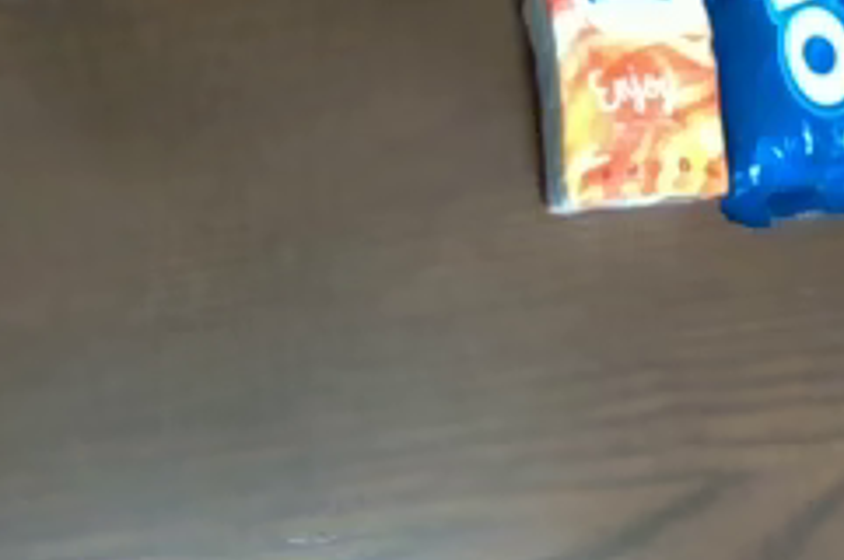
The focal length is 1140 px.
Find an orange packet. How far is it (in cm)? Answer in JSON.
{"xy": [618, 12], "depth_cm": 33.9}
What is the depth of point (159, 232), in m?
0.351
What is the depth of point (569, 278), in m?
0.372
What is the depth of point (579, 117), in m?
0.338
